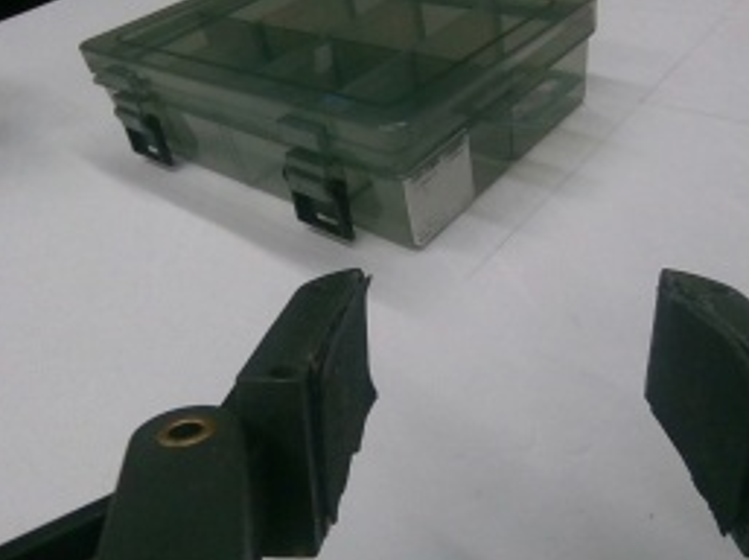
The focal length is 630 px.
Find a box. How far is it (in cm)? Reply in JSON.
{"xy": [249, 91], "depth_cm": 22.7}
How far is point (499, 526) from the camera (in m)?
0.151
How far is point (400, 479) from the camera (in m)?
0.163
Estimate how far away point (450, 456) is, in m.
0.166
